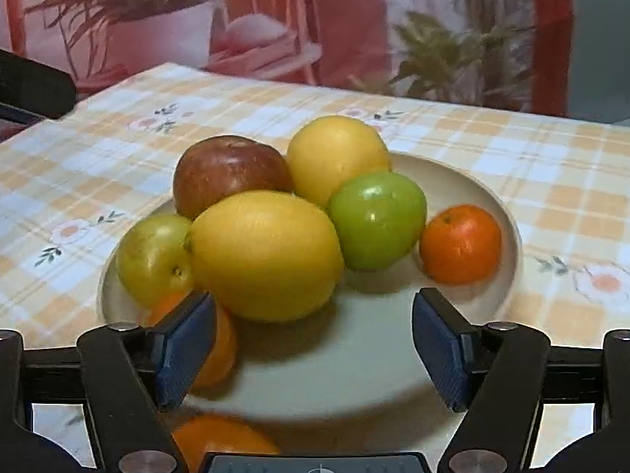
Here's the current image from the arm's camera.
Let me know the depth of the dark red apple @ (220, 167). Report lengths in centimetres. approx. 27.1 cm
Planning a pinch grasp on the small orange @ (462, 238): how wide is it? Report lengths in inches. approx. 1.5 in
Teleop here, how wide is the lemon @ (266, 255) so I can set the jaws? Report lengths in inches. approx. 2.4 in
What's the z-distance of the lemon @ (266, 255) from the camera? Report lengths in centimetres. approx. 21.7 cm
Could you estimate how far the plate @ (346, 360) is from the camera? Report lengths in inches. approx. 8.7 in
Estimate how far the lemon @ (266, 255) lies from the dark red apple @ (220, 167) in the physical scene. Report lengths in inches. approx. 2.7 in
